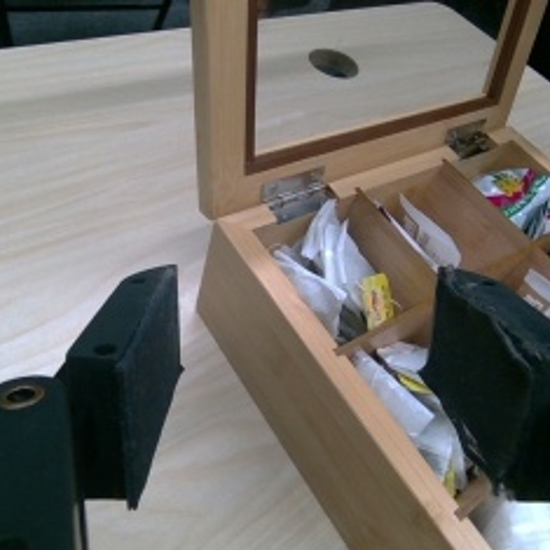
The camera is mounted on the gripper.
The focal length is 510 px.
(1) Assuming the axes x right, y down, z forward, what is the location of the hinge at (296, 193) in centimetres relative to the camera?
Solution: 1.5, -4.3, 24.9
